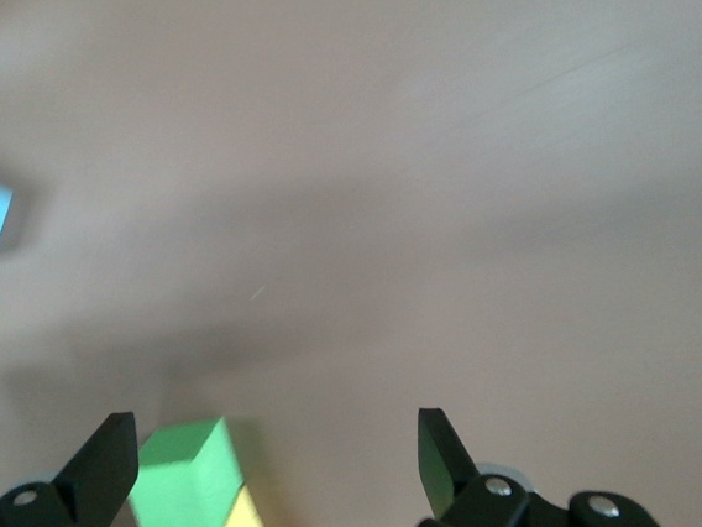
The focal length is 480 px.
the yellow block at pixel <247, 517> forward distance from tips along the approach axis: 8.2 in
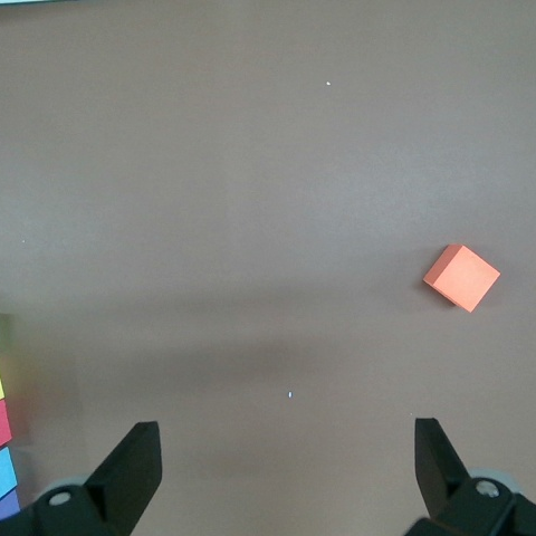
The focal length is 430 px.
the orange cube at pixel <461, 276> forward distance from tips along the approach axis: 14.5 in
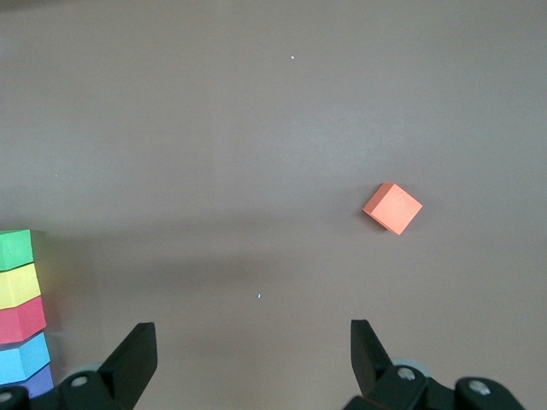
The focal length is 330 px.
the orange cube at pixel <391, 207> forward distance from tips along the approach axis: 14.4 in
